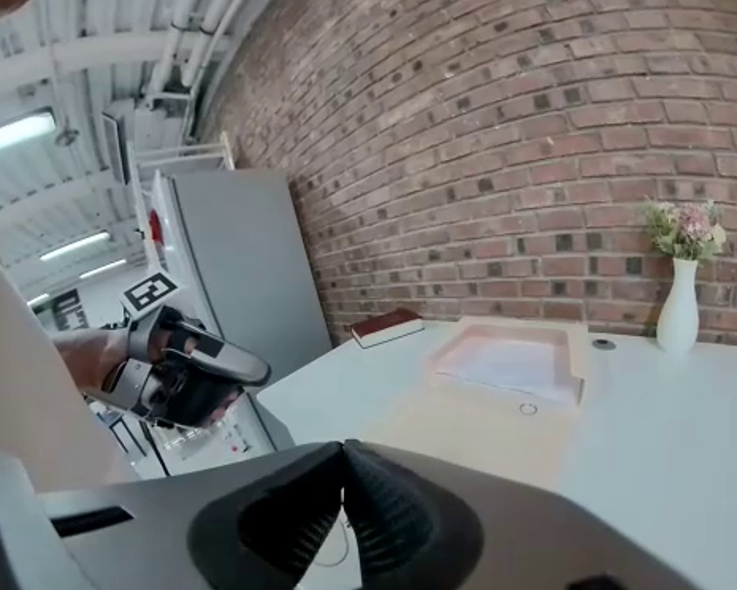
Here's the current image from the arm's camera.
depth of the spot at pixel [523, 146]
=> 57.8 cm
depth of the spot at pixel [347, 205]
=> 105.8 cm
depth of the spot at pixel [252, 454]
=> 125.5 cm
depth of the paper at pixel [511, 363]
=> 53.1 cm
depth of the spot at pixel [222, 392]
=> 23.1 cm
